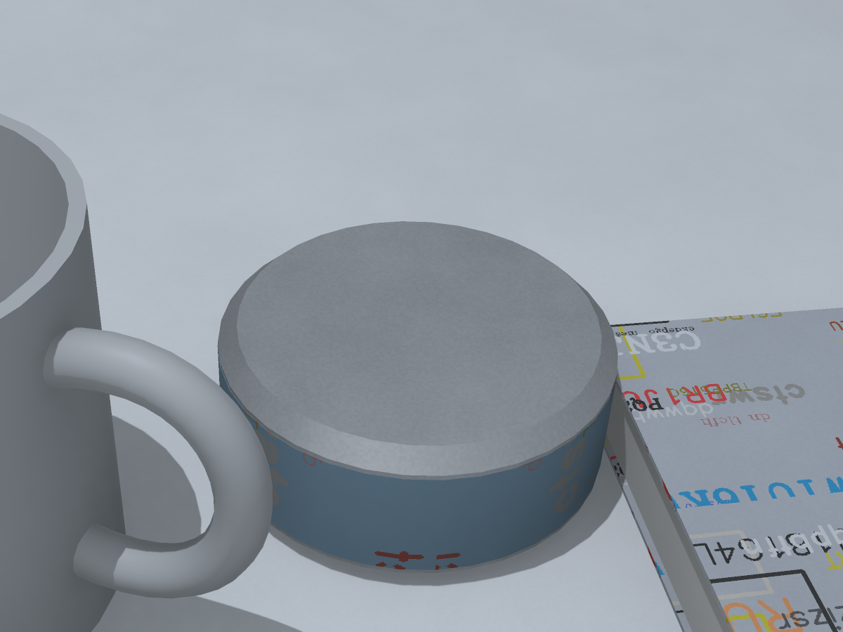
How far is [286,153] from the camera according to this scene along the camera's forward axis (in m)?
0.40

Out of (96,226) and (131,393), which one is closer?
(131,393)

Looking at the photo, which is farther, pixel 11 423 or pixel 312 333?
pixel 312 333

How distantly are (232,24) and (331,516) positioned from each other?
0.26 meters

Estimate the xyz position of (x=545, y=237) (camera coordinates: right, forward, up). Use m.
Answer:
(0.035, 0.372, 0.022)

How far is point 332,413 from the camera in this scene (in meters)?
0.26

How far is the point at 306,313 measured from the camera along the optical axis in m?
0.28

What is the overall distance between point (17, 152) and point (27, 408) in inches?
2.26

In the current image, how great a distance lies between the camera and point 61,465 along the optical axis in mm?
227

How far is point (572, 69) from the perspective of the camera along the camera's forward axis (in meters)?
0.46

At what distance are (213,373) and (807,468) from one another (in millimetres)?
138

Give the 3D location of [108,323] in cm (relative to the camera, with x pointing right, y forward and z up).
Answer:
(-7.8, 33.1, -0.2)

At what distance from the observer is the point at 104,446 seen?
245 mm

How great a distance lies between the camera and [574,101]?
438 mm

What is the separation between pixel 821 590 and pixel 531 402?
65mm

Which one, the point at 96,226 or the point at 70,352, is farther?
the point at 96,226

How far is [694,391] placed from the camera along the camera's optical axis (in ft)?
0.95
